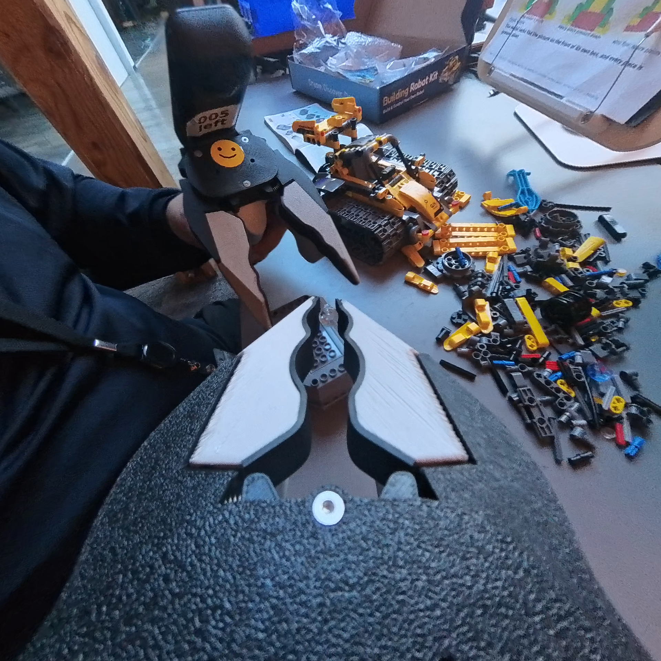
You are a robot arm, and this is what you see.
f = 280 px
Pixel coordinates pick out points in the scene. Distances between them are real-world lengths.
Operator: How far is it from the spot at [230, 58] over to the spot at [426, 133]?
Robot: Approximately 457 mm.
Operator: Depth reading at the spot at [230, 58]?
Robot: Approximately 154 mm.
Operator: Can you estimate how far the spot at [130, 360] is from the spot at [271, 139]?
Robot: Approximately 523 mm.
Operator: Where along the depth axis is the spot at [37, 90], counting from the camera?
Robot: Approximately 746 mm.
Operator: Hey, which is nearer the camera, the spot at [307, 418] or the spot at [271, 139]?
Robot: The spot at [307, 418].
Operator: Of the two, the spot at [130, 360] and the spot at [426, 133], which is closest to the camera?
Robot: The spot at [130, 360].
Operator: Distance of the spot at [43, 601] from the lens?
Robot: Approximately 175 mm.
